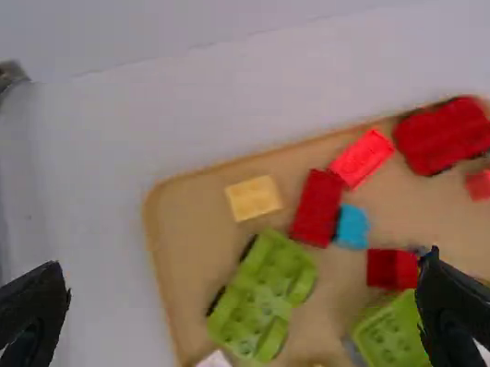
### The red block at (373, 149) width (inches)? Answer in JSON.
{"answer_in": 1.2}

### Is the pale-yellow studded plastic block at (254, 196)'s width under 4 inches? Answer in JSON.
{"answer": true}

